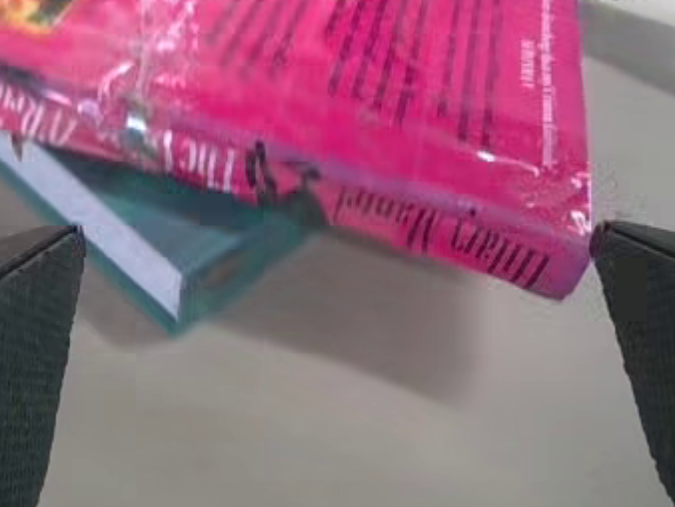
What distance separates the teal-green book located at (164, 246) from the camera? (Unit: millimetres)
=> approx. 233 millimetres
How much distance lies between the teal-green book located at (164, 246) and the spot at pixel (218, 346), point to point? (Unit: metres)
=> approx. 0.04 metres
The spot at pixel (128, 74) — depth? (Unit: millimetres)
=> approx. 231 millimetres
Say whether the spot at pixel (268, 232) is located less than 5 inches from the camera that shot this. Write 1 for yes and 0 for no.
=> 0
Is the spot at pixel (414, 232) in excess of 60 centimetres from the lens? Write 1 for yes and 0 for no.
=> 0
